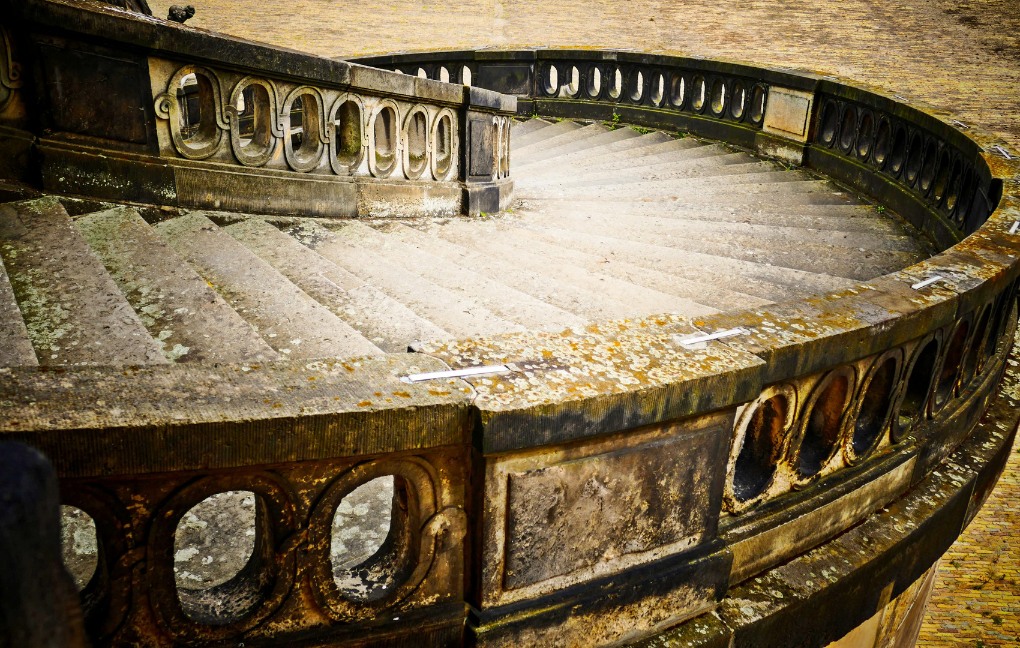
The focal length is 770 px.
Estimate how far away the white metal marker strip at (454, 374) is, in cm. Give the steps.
Edges: (400, 380), (506, 367)
Physical size ≈ 27.3 cm
Apparent size = sqrt((506 - 400)^2 + (380 - 367)^2) = 107 px
Distance from the camera = focal length * physical size / apparent size = 770 * 27.3 / 107 = 196.5 cm
